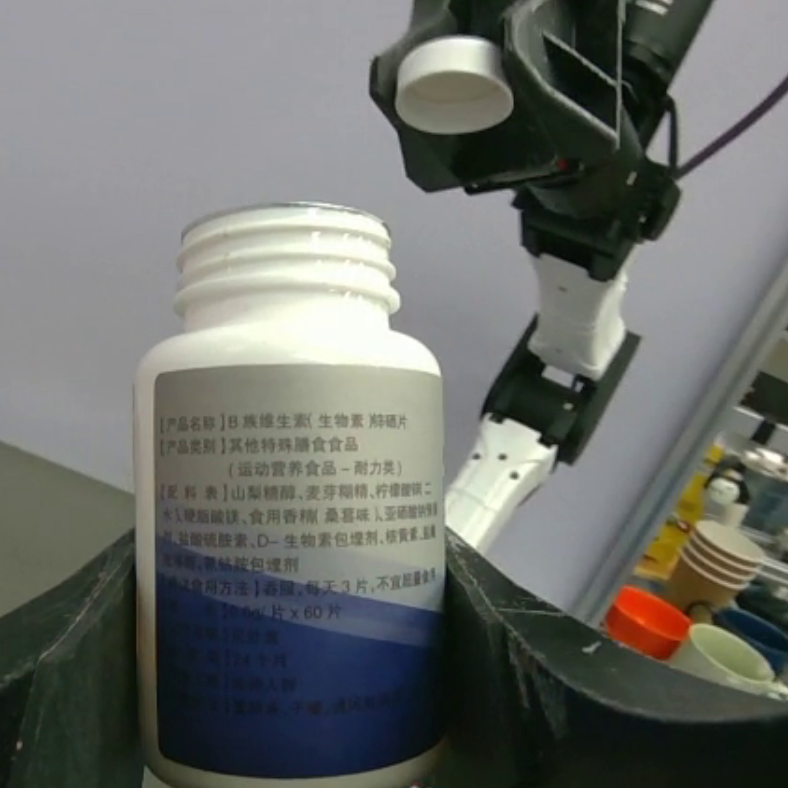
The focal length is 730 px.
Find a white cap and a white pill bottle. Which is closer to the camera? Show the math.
White cap: pixel (454, 90), depth ≈ 23.1 cm
White pill bottle: pixel (288, 422), depth ≈ 9.8 cm
Comparison: 9.8 < 23.1
Closer to the camera: white pill bottle
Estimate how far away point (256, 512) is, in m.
0.098
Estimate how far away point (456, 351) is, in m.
0.792
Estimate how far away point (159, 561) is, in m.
0.105
